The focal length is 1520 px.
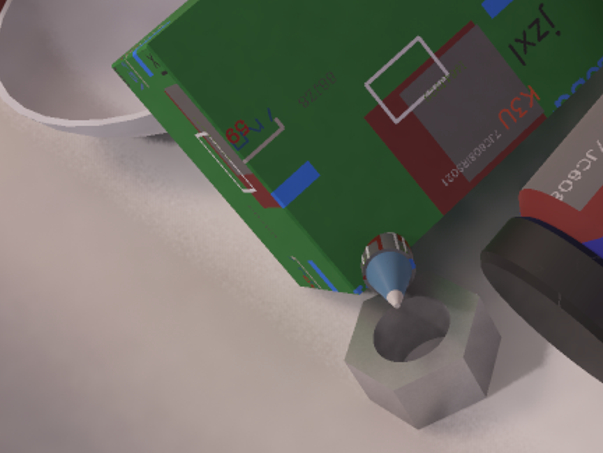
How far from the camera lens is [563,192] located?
35.3 centimetres

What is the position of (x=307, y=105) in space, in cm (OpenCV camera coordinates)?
(0.2, -3.5, 44.6)

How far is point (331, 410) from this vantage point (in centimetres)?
46.7

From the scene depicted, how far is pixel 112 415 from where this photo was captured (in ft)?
1.662

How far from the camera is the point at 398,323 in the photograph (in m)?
0.461

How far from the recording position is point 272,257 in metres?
0.525

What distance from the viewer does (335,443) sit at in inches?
18.00

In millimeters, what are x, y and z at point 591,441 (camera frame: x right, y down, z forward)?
(80, 60, 418)

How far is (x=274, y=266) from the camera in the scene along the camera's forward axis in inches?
20.55

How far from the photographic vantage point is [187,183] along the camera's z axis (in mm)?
573

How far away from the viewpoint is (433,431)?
1.458 ft
